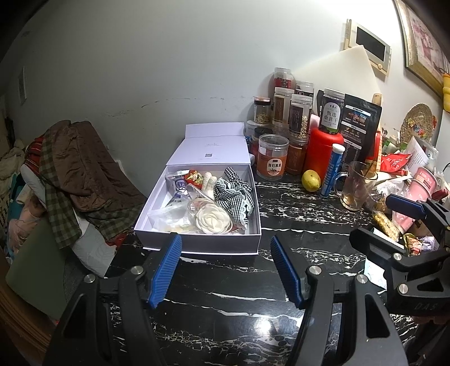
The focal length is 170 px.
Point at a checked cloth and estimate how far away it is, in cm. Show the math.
Pixel: (233, 197)
Endpoints: (218, 179), (251, 213)
Span in the image = sqrt((251 - 218)^2 + (213 - 179)^2) = 47 px
Actual span ≈ 9.7 cm
Depth = focal length * actual span / span in the image = 170 * 9.7 / 47 = 35.1 cm
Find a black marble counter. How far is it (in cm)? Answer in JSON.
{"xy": [225, 310], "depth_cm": 21.7}
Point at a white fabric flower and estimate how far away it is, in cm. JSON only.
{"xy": [212, 221], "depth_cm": 32.0}
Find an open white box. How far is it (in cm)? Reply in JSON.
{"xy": [196, 245], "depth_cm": 28.6}
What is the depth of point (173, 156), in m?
0.482
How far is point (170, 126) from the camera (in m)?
0.671
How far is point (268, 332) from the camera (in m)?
0.182
